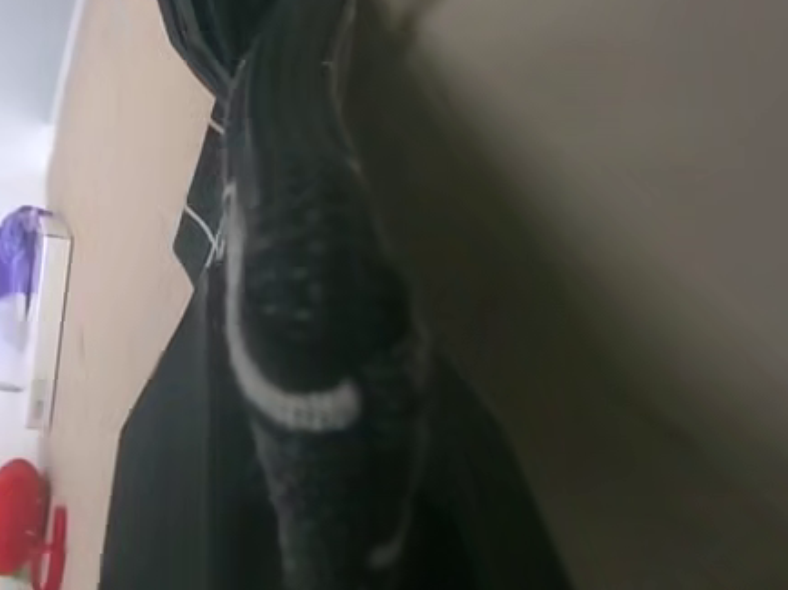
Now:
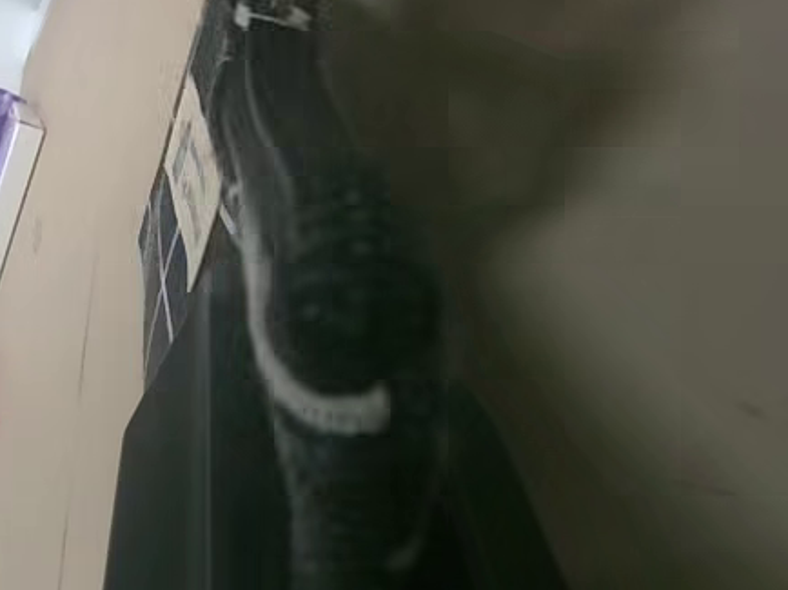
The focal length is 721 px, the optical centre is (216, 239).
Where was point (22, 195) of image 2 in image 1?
[62, 304]
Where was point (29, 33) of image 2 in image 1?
[45, 147]
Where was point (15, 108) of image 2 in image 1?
[42, 222]
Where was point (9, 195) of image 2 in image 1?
[50, 306]
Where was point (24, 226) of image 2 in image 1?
[69, 334]
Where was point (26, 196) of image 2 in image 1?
[66, 305]
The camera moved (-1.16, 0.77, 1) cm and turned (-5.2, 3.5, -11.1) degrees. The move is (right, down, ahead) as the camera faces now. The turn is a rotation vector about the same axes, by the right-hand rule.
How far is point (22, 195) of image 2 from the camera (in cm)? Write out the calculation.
In image 1: (62, 304)
Lens distortion: small
With the camera's turn undone = (62, 304) rotated by (5.2, -3.5, 11.1) degrees = (12, 204)
Shift in x = 12 − 22 = -10 px
Pixels from centre = 12 − 216 = -204 px
Depth = (focal length × move right − pixels from centre × move ahead) / shift = (721 × (-1.16) − (-204) × 1) / (-10) = (-836.36 − (-204)) / (-10) = -632.36 / (-10) = 63.2 cm
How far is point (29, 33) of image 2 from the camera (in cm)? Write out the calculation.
In image 1: (45, 147)
Lens distortion: small
With the camera's turn undone = (45, 147) rotated by (5.2, -3.5, 11.1) degrees = (23, 41)
Shift in y = 41 − 33 = 8 px, too small to triangulate
Depth ≈ 94.1 cm
